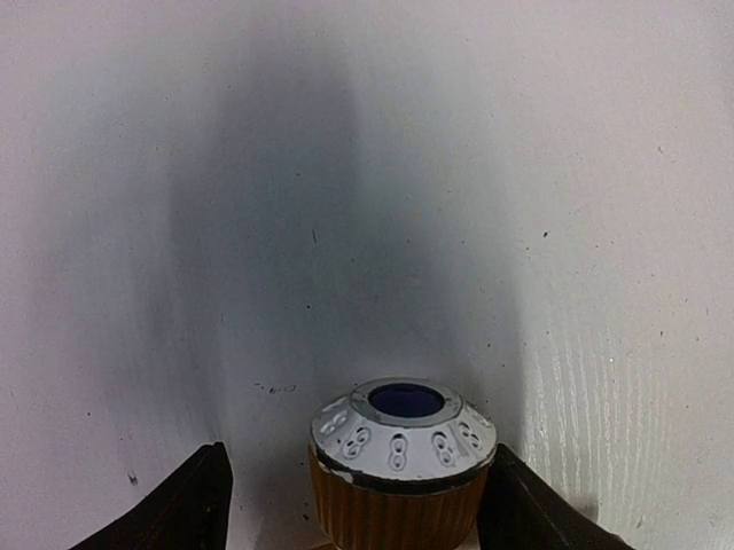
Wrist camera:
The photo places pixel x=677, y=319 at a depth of 93 mm.
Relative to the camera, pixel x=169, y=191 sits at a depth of 103 mm.
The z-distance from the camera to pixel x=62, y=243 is 105 mm.
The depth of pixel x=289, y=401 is 99 mm.
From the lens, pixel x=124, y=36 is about 106 mm away.
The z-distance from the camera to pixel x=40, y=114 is 108 mm.
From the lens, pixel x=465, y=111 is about 99 mm away.
